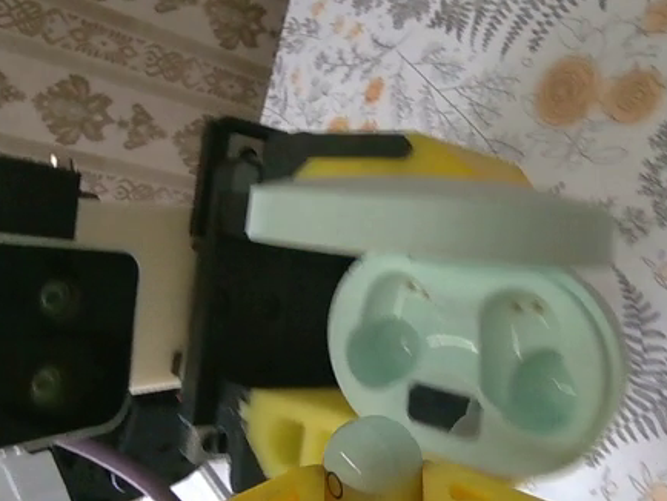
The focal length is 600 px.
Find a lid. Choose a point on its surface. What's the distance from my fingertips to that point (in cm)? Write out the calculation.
Where the fingertips would meet: at (373, 495), depth ≈ 9.3 cm
Lid: at (417, 217), depth ≈ 7.4 cm
Forward = object depth − fingertip depth = 7.4 − 9.3 = -1.9 cm
Right of the fingertips ≈ 0.5 cm
Down from the fingertips ≈ -4.2 cm
Straight-line distance = √(forward² + right² + down²) = √((-1.9)² + 0.5² + (-4.2)²) = 4.6 cm
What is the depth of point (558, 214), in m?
0.073
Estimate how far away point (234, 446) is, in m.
0.145
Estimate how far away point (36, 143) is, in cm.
57.4
